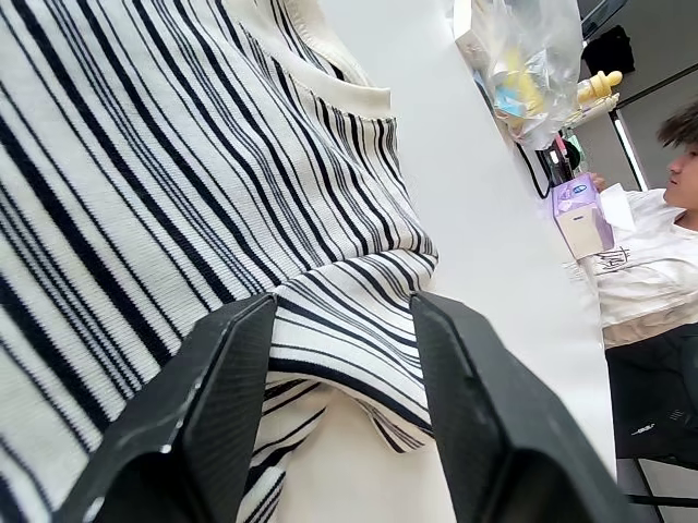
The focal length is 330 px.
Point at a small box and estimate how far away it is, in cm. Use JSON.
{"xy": [578, 209], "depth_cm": 57.3}
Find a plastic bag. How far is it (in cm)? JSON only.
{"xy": [531, 38], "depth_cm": 46.4}
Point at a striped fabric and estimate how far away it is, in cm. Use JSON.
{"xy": [180, 182], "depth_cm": 10.6}
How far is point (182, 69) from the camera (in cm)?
12.1
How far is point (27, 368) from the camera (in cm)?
6.9
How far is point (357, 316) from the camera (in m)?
0.134
